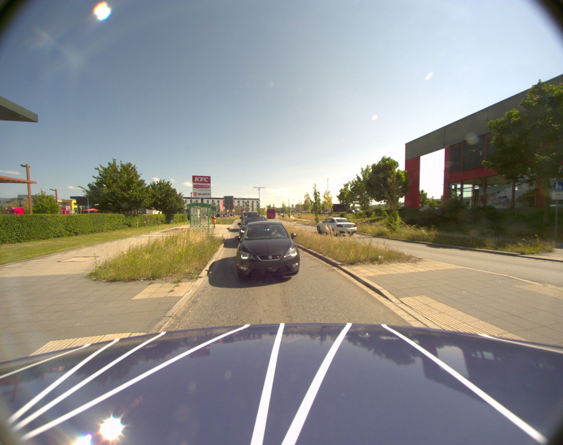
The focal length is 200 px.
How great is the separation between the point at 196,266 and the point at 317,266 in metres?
3.99

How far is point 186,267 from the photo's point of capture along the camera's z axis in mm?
6169

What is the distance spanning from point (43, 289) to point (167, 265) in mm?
2525

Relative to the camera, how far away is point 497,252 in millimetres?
8295

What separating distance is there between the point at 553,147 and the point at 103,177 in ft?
105

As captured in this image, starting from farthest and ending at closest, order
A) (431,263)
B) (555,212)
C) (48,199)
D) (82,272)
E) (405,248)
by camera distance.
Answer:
1. (48,199)
2. (555,212)
3. (405,248)
4. (431,263)
5. (82,272)

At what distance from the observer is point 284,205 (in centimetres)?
5808

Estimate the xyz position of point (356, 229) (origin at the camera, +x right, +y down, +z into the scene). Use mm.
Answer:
(5288, 320, 14115)

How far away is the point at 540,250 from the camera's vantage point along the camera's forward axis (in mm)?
8013

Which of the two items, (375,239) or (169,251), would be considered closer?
(169,251)

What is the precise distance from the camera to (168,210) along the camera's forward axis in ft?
93.0

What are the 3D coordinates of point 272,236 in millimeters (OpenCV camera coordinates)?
(-351, 398, 6653)

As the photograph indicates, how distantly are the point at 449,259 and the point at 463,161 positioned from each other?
22976 millimetres

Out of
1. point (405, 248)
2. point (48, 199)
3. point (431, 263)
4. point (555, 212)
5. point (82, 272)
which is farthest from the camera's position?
point (48, 199)

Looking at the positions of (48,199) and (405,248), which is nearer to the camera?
(405,248)

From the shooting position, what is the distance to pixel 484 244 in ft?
31.9

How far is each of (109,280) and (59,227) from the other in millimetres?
11397

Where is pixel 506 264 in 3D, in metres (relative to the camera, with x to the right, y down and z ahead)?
(7.64, 1.36, 6.74)

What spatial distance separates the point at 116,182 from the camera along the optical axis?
60.5ft

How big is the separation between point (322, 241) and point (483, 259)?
613 centimetres

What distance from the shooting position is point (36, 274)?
563 cm

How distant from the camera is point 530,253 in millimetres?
7653

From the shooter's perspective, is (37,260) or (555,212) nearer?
(37,260)
